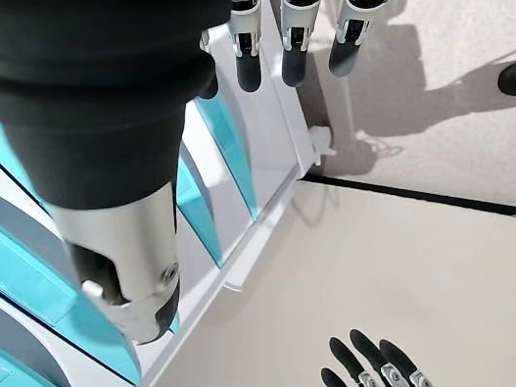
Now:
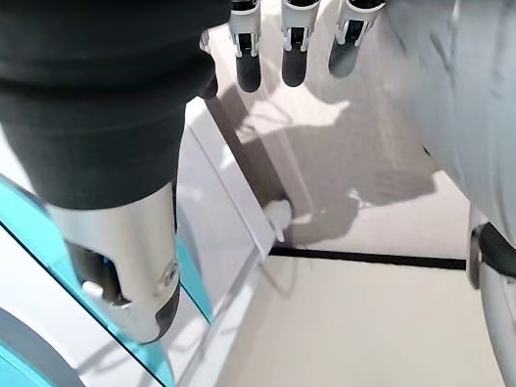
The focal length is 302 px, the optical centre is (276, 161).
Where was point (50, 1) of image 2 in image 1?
on the gripper
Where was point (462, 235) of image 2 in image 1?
[506, 182]
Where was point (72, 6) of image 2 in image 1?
on the gripper
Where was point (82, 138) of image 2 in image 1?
on the gripper
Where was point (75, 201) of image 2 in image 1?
on the gripper
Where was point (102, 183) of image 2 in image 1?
on the gripper
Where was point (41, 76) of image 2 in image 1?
on the gripper
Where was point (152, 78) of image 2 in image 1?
on the gripper
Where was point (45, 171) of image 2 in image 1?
on the gripper
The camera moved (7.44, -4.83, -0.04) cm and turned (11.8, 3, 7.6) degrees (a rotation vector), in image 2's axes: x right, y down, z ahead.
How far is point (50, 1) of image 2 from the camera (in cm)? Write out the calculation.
In image 1: it moves with the camera, so can't triangulate
Depth by eye ≈ 3.7 cm
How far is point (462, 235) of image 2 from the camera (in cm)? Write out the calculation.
In image 1: (506, 182)
Lens distortion: small
Without the rotation = (506, 182) rotated by (-11.8, -3, -7.6) degrees = (492, 214)
Shift in x = 492 - 462 = 30 px
Pixels from centre = 492 - 276 = 216 px
Depth = (focal length * move right - pixels from centre * move ahead) / shift = (302 * 7.44 - 216 * (-0.04)) / 30 = (2246.88 - (-8.64)) / 30 = 2255.52 / 30 = 75.2 cm
